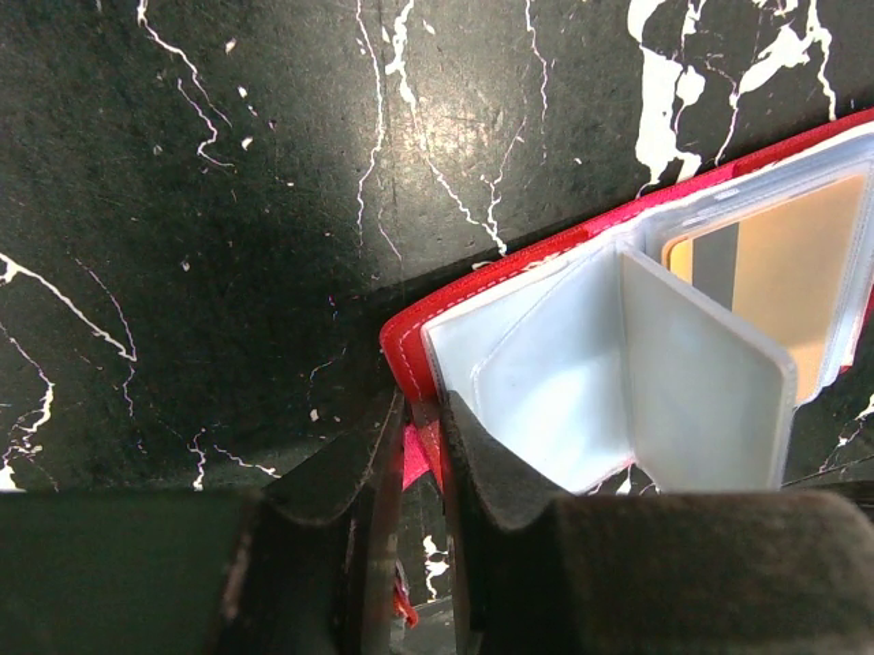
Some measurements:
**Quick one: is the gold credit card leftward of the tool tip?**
no

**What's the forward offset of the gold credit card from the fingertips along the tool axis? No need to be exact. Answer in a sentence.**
The axial distance from the jaws to the gold credit card is 3 cm.

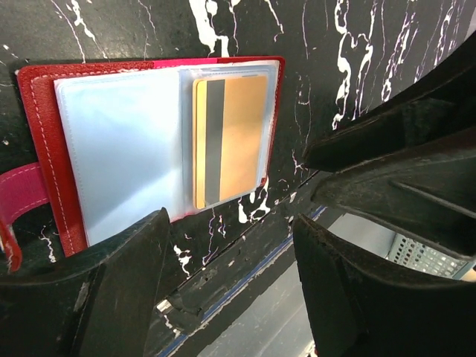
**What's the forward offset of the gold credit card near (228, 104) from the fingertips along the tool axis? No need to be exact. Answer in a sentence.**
The axial distance from the jaws to the gold credit card is 7 cm.

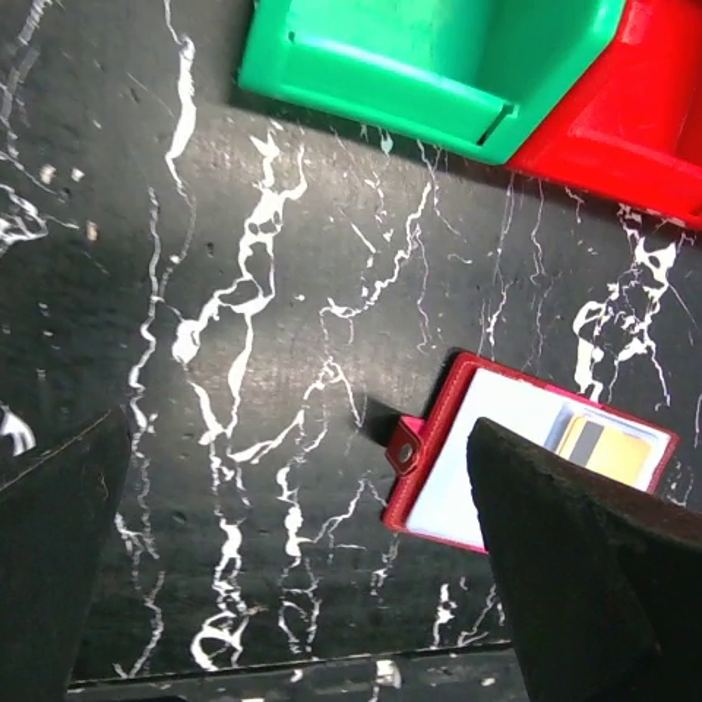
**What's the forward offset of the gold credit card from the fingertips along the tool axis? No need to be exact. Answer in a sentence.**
The axial distance from the jaws to the gold credit card is 9 cm.

